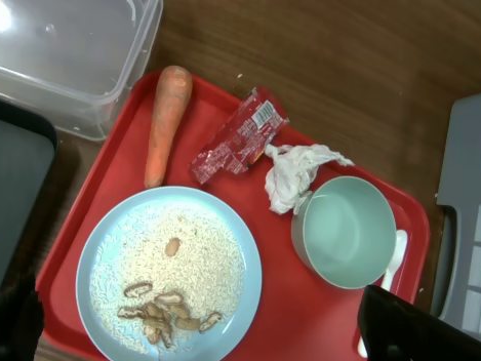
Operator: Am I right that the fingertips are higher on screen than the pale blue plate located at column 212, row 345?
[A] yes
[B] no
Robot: [A] yes
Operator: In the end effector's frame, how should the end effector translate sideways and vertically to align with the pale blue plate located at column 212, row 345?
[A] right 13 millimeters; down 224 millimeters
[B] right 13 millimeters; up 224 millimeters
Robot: [A] right 13 millimeters; down 224 millimeters
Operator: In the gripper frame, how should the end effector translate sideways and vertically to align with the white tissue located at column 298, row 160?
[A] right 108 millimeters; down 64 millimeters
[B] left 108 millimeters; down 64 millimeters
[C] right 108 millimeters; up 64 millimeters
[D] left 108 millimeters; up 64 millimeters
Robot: [A] right 108 millimeters; down 64 millimeters
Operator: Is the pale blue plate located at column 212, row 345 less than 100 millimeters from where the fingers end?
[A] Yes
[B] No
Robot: [B] No
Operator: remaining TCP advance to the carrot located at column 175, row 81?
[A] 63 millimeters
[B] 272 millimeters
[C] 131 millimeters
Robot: [B] 272 millimeters
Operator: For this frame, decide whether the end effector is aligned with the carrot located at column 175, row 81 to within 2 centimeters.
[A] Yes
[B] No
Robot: [B] No
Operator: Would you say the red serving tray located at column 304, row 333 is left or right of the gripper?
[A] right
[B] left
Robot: [A] right
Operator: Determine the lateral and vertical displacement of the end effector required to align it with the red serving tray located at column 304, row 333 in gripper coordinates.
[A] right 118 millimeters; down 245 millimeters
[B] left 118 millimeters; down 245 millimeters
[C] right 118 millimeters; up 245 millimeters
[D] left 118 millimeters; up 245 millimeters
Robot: [A] right 118 millimeters; down 245 millimeters
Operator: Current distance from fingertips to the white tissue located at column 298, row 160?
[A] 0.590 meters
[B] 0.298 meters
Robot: [B] 0.298 meters
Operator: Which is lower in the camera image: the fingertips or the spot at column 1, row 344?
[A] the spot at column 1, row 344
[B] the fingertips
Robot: [A] the spot at column 1, row 344
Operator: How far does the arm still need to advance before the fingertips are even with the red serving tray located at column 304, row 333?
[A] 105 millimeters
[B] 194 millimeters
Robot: [B] 194 millimeters
